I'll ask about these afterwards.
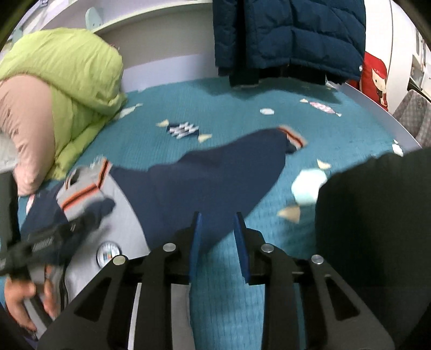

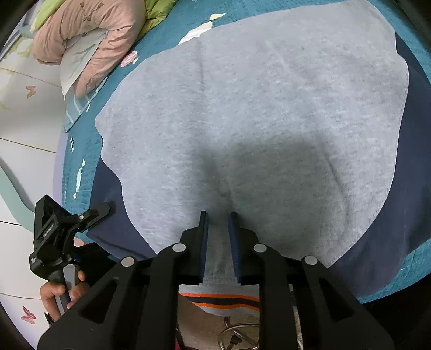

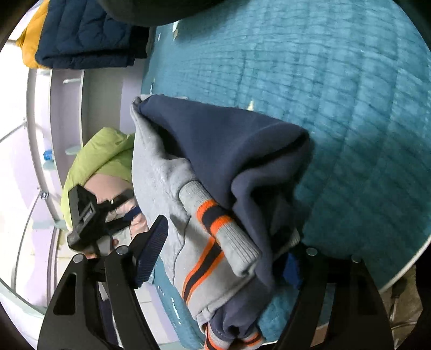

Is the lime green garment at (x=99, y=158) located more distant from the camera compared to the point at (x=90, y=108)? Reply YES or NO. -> NO
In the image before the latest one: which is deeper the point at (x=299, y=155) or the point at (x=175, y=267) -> The point at (x=299, y=155)
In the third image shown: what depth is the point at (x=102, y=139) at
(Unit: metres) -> 0.659 m
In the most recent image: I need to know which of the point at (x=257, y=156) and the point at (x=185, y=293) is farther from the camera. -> The point at (x=185, y=293)
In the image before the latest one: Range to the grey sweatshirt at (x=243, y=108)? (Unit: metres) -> 0.119 m
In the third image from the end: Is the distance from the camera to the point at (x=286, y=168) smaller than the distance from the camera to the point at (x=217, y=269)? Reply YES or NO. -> NO
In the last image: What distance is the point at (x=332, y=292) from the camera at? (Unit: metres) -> 0.063 m
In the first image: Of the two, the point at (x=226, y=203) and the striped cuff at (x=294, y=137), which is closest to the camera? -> The point at (x=226, y=203)
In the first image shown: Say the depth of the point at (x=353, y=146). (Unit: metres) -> 0.344 m
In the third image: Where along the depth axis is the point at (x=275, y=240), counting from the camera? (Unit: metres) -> 0.085 m
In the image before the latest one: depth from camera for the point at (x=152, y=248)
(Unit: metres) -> 0.135 m
